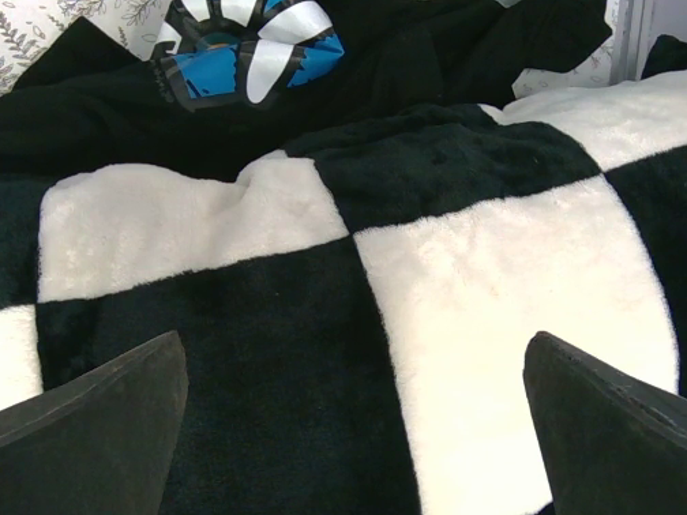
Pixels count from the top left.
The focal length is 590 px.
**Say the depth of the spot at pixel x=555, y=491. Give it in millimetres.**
124 mm or so.

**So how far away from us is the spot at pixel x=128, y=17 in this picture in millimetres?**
About 407 mm.

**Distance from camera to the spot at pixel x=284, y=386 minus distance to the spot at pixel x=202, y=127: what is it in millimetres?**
Close to -98 mm.

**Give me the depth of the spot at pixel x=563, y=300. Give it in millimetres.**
Somewhere near 282 mm.

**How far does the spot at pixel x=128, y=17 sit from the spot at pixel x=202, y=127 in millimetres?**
About 120 mm.

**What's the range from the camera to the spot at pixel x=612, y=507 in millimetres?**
I'd estimate 95 mm.

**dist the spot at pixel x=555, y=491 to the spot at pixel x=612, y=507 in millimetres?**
Estimated: 30 mm.

